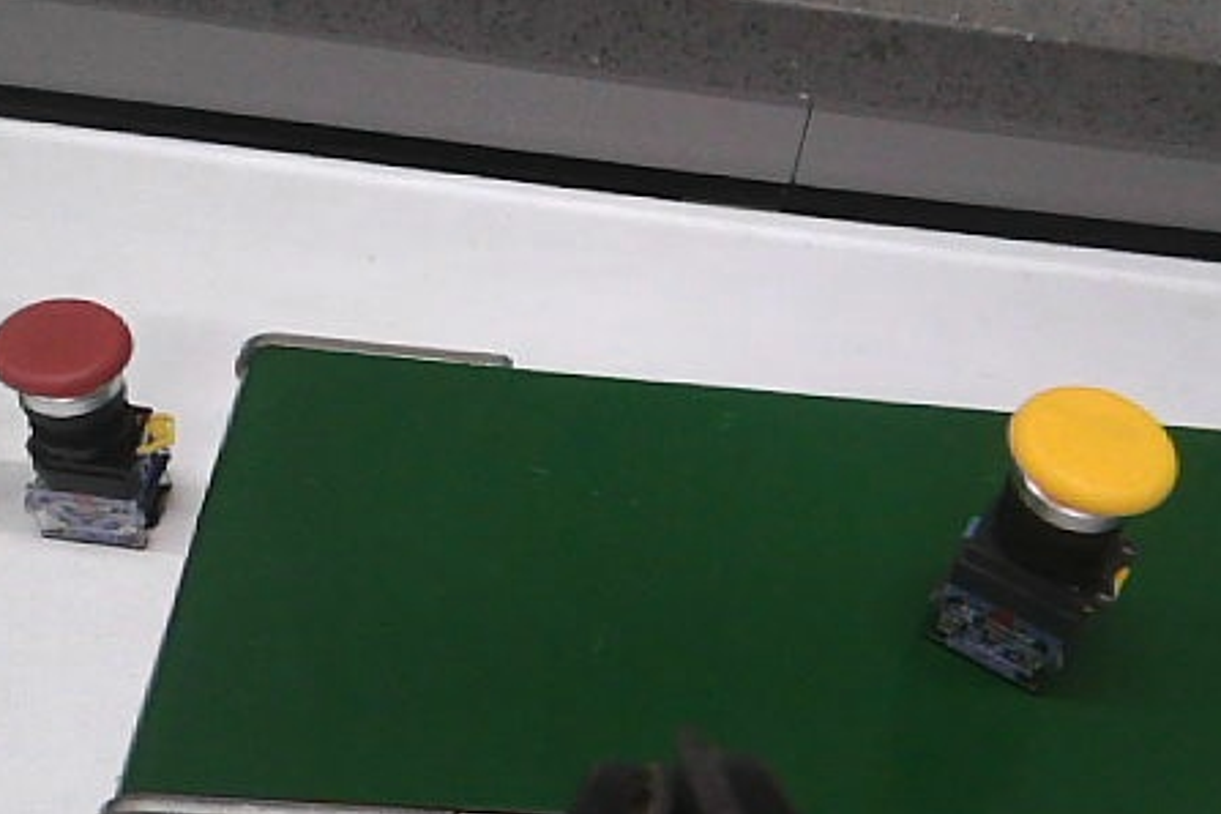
<question>If the arm reached for the image centre instead of the yellow push button at (1085, 443), which way would it need to shift to reach the yellow push button at (1085, 443), left or right?</question>
<answer>Right</answer>
<question>If this image were projected onto a see-through screen, is the yellow push button at (1085, 443) on the right or left for viewers behind the screen?</question>
<answer>Left</answer>
